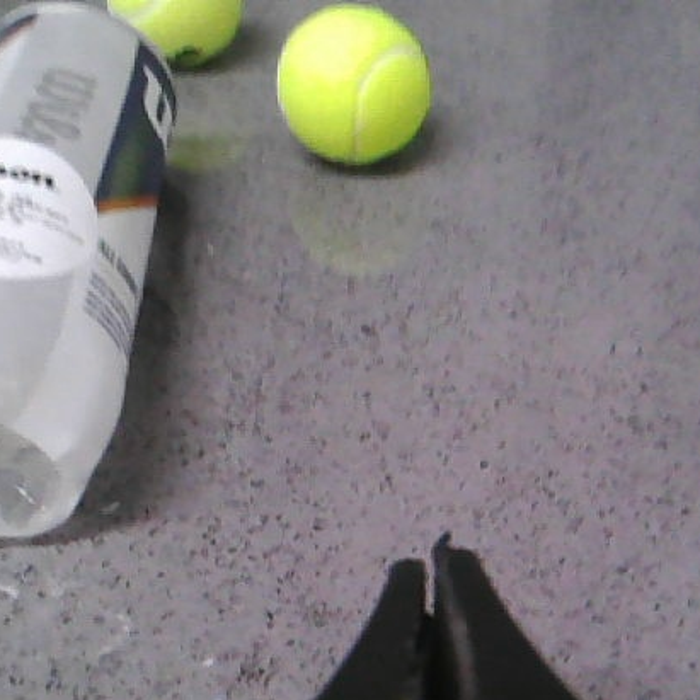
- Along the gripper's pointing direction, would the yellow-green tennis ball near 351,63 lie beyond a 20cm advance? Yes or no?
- Yes.
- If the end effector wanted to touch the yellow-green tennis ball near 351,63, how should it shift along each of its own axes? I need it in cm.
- Left 3.3cm / up 7.5cm / forward 27.3cm.
